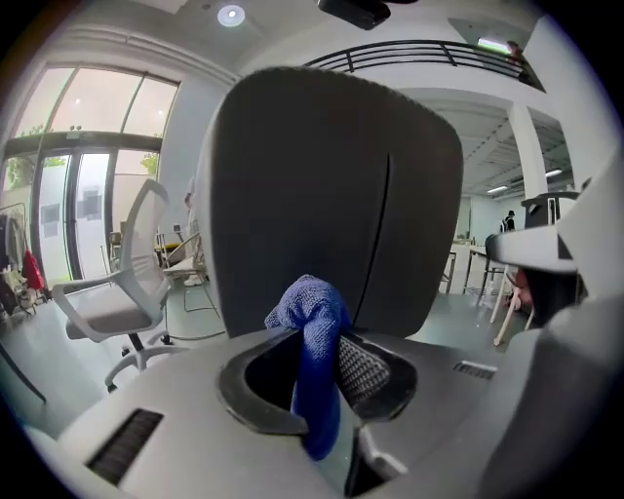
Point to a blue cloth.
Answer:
[315, 321]

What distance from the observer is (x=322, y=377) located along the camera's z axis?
163 mm

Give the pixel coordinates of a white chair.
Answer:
(117, 302)

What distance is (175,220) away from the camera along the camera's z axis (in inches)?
95.52
